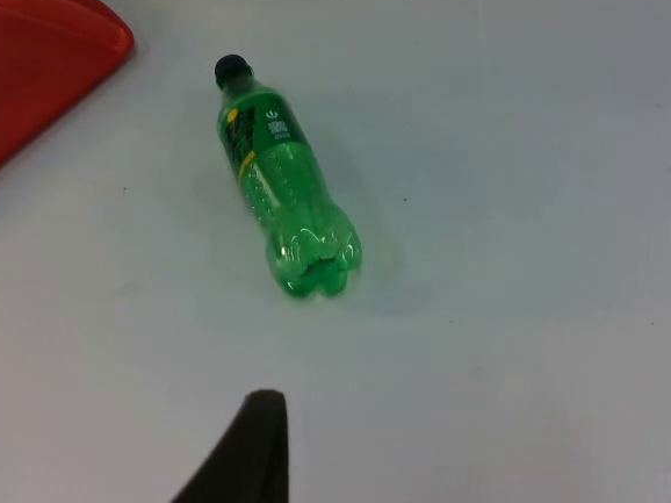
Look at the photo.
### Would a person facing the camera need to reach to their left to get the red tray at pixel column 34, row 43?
no

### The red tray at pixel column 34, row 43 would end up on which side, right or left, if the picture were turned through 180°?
right

